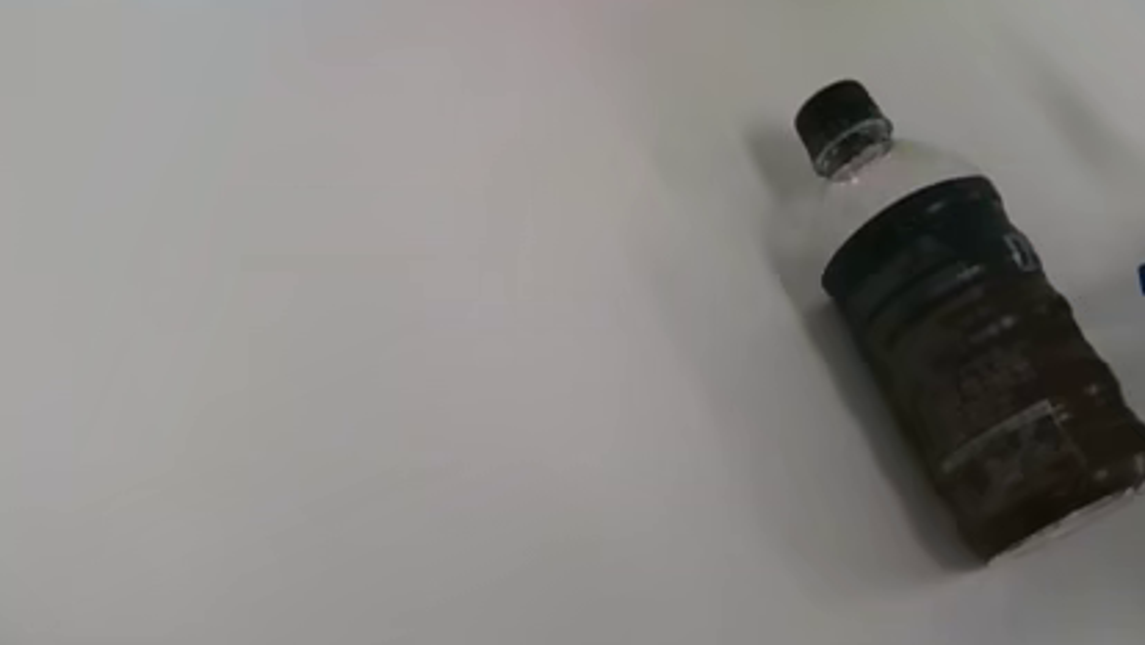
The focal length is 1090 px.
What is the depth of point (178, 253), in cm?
33.4
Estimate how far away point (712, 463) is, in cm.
36.9
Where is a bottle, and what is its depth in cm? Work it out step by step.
Pixel: (999, 391)
Edges: (864, 357), (1037, 260)
Size in pixels = sqrt((1037 - 864)^2 + (357 - 260)^2) = 198 px
True size: about 6.6 cm
Distance = focal length * true size / size in pixels = 1090 * 6.6 / 198 = 36.3 cm
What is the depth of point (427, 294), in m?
0.360
